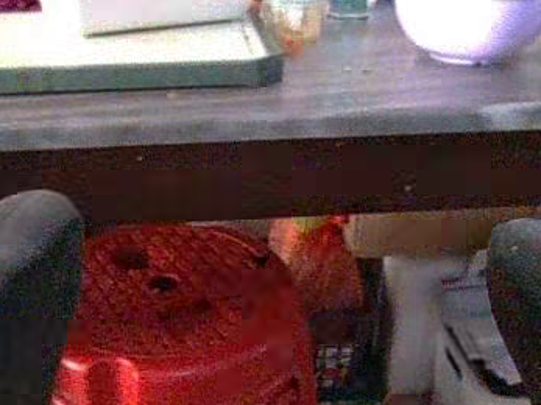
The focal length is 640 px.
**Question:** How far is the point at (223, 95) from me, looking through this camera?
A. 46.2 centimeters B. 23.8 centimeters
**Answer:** A

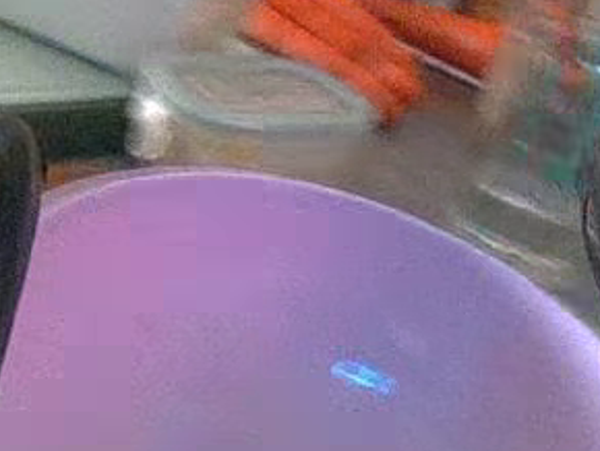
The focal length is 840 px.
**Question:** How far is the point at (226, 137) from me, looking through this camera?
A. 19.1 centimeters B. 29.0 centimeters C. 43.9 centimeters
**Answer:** B

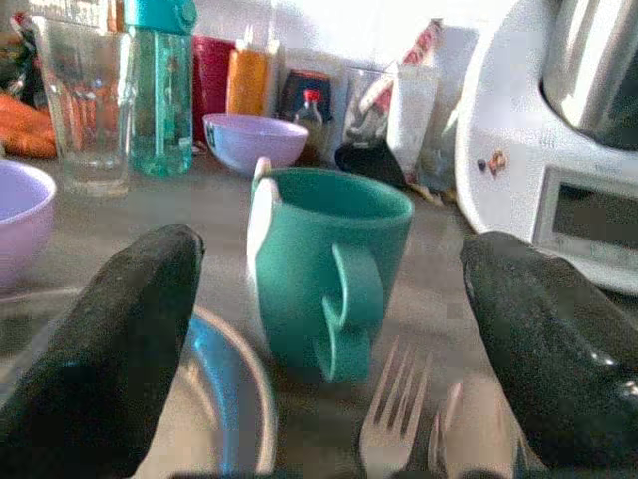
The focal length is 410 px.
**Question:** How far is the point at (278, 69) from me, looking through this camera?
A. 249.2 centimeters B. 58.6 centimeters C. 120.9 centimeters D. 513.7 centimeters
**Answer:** B

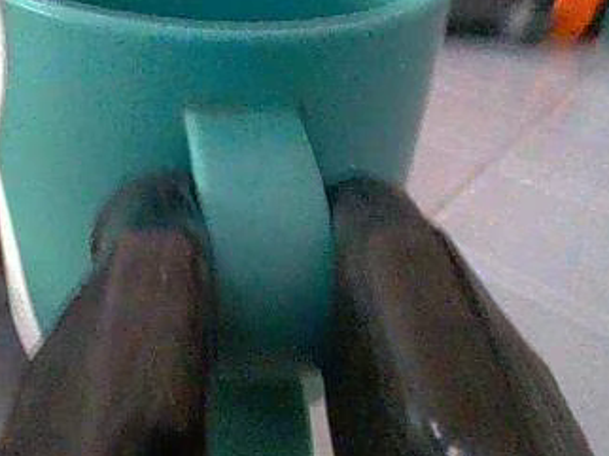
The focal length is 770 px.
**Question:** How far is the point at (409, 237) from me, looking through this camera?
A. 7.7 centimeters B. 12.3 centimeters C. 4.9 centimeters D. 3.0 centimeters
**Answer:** A

